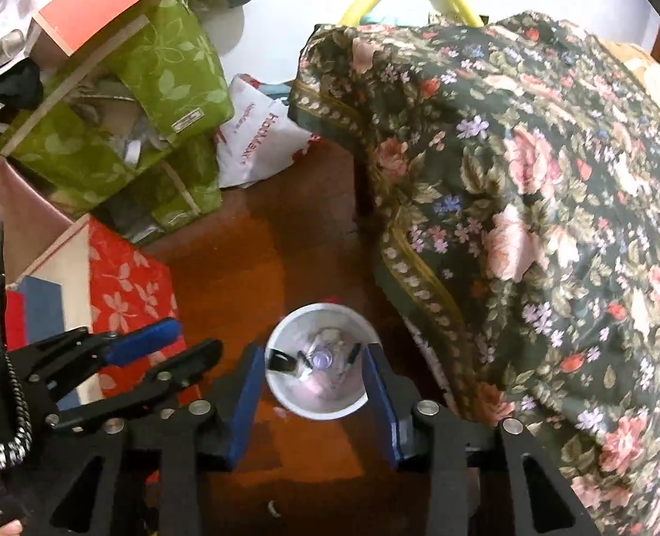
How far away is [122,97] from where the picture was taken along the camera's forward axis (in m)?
0.33

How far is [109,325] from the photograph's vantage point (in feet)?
1.28

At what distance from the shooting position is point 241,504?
49.8 centimetres

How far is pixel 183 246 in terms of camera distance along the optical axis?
29.75 inches

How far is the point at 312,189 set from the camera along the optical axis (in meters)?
0.78

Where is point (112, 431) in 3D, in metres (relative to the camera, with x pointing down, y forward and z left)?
(0.045, 0.055, 0.060)

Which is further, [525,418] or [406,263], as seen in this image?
[406,263]

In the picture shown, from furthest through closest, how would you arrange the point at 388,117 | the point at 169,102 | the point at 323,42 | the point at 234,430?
1. the point at 169,102
2. the point at 323,42
3. the point at 388,117
4. the point at 234,430

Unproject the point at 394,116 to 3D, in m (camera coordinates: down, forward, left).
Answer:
(-0.156, 0.269, -0.068)

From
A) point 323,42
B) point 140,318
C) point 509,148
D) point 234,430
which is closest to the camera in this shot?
point 234,430

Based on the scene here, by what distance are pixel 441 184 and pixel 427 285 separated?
0.10m

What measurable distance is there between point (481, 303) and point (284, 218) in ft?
1.99

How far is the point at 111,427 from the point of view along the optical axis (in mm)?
56

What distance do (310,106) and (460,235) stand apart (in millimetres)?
297

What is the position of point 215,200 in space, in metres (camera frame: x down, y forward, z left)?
(-0.194, 0.762, 0.320)

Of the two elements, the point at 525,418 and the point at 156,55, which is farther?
the point at 156,55

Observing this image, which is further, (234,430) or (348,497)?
(348,497)

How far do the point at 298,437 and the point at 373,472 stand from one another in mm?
186

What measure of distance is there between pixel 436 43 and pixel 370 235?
49.0 centimetres

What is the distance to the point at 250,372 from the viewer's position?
95mm

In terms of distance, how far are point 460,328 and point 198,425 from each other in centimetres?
25.2

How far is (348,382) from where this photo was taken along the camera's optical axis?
53.6cm

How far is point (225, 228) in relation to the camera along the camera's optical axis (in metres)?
0.76
